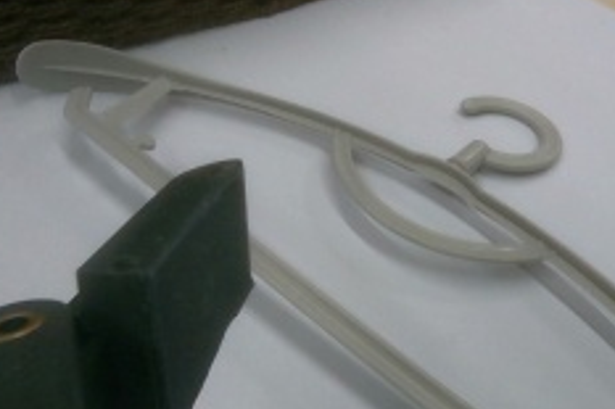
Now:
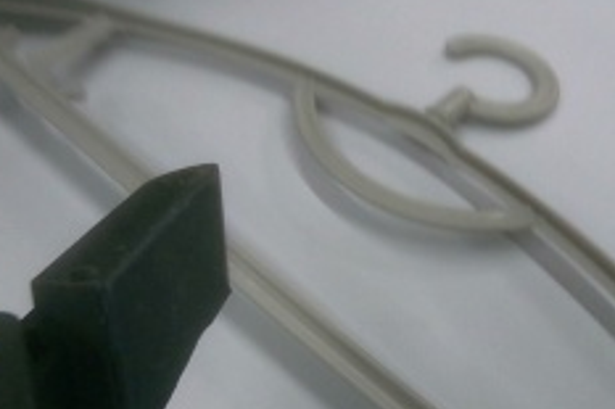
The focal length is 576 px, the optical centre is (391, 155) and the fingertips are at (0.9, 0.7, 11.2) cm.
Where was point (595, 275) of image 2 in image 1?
[601, 300]
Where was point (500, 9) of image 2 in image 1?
[507, 74]
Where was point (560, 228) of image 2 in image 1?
[569, 260]
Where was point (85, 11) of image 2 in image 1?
[149, 74]
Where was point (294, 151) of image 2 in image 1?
[334, 195]
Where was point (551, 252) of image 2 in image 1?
[562, 281]
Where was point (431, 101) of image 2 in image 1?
[451, 153]
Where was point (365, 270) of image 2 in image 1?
[400, 296]
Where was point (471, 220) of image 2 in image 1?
[489, 252]
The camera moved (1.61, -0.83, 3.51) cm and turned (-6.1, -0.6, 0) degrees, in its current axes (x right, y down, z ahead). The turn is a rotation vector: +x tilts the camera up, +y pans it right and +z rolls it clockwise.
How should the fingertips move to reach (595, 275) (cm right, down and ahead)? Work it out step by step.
Same point in image 1: (601, 300)
Lens distortion: small
Corrected for the turn = (601, 300) rotated by (6.1, 0.6, 0) degrees = (603, 237)
Disparity in y = 237 - 275 = -38 px
Pixels from centre = 237 - 155 = 82 px
Depth = (focal length · move down - pixels from centre · move ahead) / disparity = (576 · (-0.83) - 82 · 3.51) / (-38) = (-478.08 - 287.82) / (-38) = -765.9 / (-38) = 20.2 cm
Right of the camera = (x - centre x) · depth / focal length = (595 - 391) · 20.2 / 576 = 7.2 cm
Down from the camera = (y - centre y) · depth / focal length = (275 - 155) · 20.2 / 576 = 4.2 cm
From the fingertips = (right, down, depth) - fingertips = (7.2, 4.2, 20.2) - (0.9, 0.7, 11.2) = (6.3, 3.5, 9.0) cm
Would closing now pinch that exact spot? no
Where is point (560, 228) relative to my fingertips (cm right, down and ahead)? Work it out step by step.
Same point in image 1: (569, 260)
Lens distortion: small
Corrected for the turn = (569, 260) rotated by (6.1, 0.6, 0) degrees = (573, 198)
Disparity in y = 198 - 228 = -30 px
Pixels from centre = 198 - 155 = 43 px
Depth = (focal length · move down - pixels from centre · move ahead) / disparity = (576 · (-0.83) - 43 · 3.51) / (-30) = (-478.08 - 150.93) / (-30) = -629.01 / (-30) = 21.0 cm
Right of the camera = (x - centre x) · depth / focal length = (560 - 391) · 21.0 / 576 = 6.2 cm
Down from the camera = (y - centre y) · depth / focal length = (228 - 155) · 21.0 / 576 = 2.7 cm
From the fingertips = (right, down, depth) - fingertips = (6.2, 2.7, 21.0) - (0.9, 0.7, 11.2) = (5.3, 2.0, 9.8) cm
Would closing now pinch that exact spot? no
